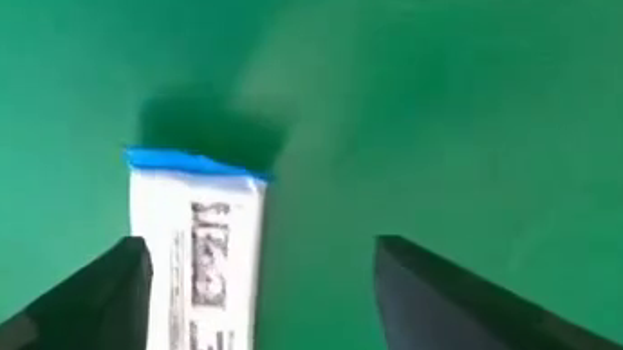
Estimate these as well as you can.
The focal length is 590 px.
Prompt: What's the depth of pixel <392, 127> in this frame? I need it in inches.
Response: about 5 inches

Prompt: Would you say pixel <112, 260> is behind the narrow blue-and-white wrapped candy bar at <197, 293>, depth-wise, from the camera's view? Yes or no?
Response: no

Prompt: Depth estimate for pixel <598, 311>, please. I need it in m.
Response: about 0.15 metres

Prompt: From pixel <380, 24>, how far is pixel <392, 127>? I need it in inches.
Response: about 1 inch

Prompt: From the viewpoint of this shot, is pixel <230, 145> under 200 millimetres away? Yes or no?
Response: yes

